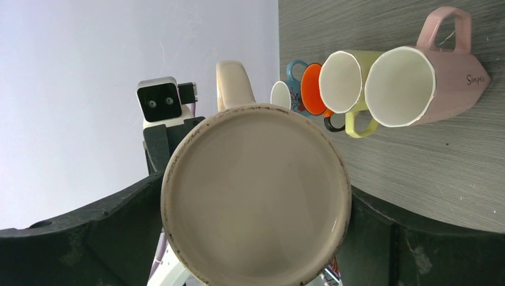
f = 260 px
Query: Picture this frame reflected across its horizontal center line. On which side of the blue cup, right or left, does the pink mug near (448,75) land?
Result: right
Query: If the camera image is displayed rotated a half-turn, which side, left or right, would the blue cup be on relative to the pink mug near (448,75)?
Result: right
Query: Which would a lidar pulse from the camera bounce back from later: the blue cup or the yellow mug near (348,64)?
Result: the blue cup
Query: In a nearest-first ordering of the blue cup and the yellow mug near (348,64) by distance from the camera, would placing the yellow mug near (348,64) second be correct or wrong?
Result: wrong
